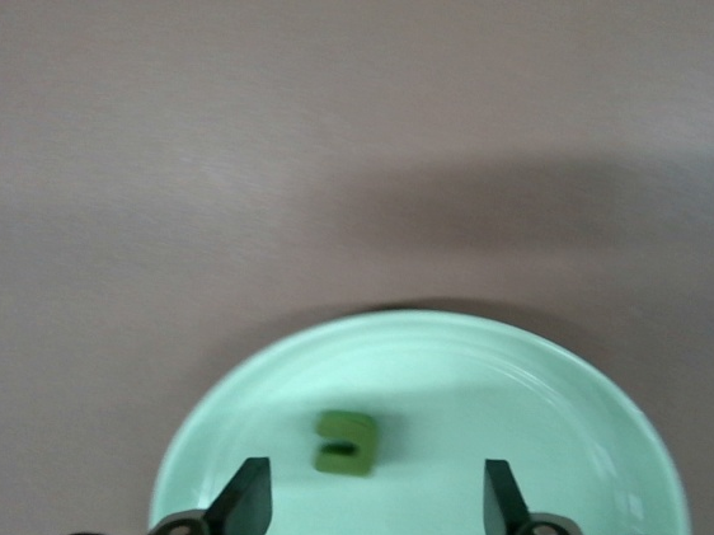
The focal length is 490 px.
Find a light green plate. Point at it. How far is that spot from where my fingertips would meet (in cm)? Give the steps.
Where the fingertips would meet: at (375, 496), depth ≈ 16.4 cm
Light green plate: at (460, 390), depth ≈ 19.0 cm
Forward = object depth - fingertip depth = 19.0 - 16.4 = 2.6 cm
Right of the fingertips ≈ 3.1 cm
Down from the fingertips ≈ -3.1 cm
Distance = √(forward² + right² + down²) = √(2.6² + 3.1² + (-3.1)²) = 5.1 cm
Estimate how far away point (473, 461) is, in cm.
19.8
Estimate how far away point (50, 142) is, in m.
0.18
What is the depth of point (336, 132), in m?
0.17
